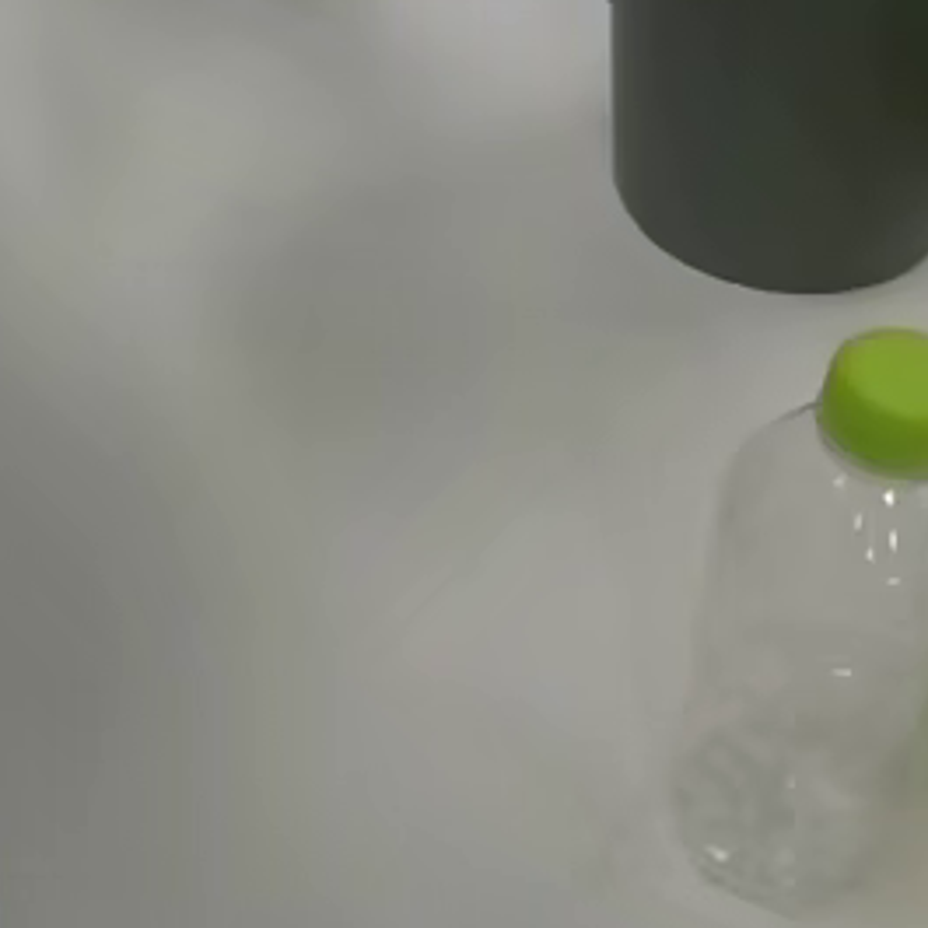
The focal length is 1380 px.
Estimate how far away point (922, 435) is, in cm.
27.8
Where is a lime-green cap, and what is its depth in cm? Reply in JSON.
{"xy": [898, 400], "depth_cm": 27.8}
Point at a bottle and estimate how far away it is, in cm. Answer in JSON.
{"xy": [845, 565], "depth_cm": 29.9}
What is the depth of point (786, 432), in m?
0.314
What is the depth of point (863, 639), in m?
0.308
